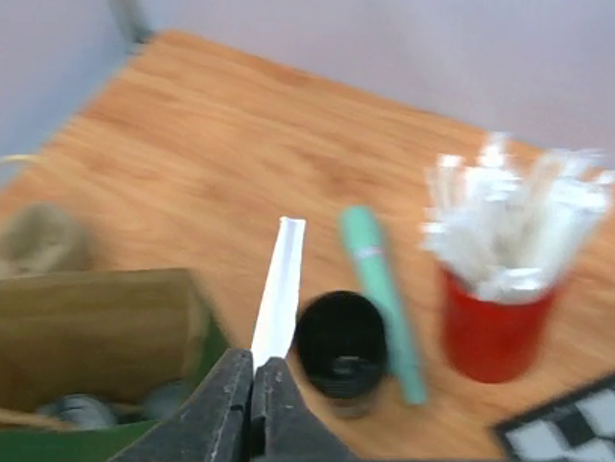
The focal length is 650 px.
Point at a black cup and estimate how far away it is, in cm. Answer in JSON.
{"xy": [338, 340], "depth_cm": 62.1}
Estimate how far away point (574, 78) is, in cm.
68.7
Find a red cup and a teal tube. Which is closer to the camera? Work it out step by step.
Red cup: at (490, 332), depth ≈ 55.6 cm
Teal tube: at (361, 231), depth ≈ 71.4 cm
Compare the depths: 55.6 < 71.4
Closer to the camera: red cup
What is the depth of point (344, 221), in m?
0.727
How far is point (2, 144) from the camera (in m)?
0.968
